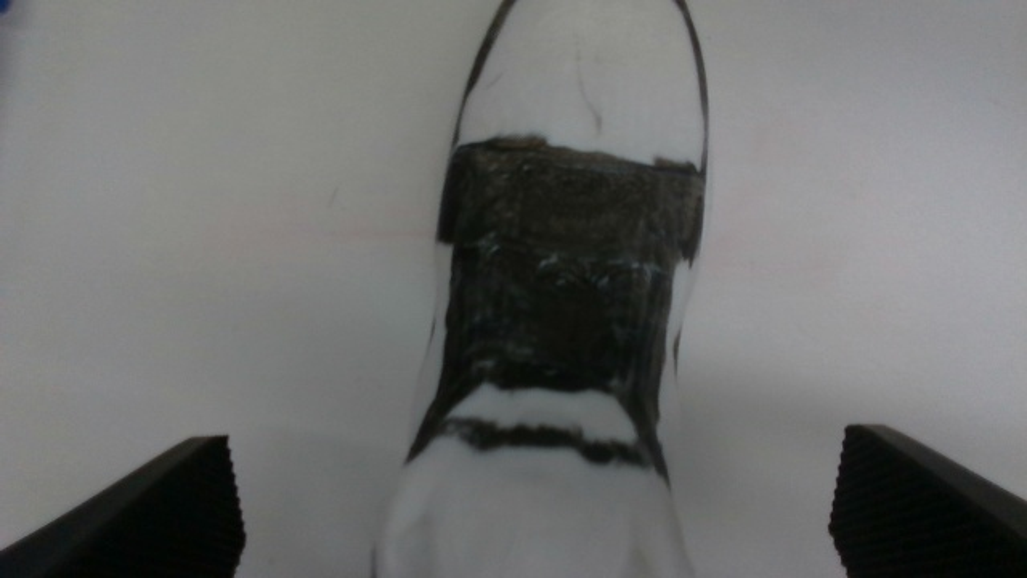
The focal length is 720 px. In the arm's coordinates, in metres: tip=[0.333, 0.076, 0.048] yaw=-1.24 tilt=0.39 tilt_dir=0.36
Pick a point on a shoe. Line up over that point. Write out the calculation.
Shoe: pixel (560, 275)
Spot straight below the gripper: (547, 488)
Offset right in the image ≈ 0.002 m
Offset up in the image ≈ 0.035 m
Image right, in the arm's axes = (cos(yaw), sin(yaw)) = (cos(-1.24), sin(-1.24)) = (0.325, -0.946)
Image up, in the arm's axes = (-sin(yaw), cos(yaw)) = (0.946, 0.325)
Move = offset right × image right + offset up × image up = 0.002 × (0.325, -0.946) + 0.035 × (0.946, 0.325) = (0.034, 0.009) m
Target = tip + move = (0.333, 0.076) + (0.034, 0.009) = (0.367, 0.085) m
Length of the move = √(0.034² + 0.009²) = 0.035 m
Already lined up (within 0.02 m)? 0.035 ≥ 0.02, so no
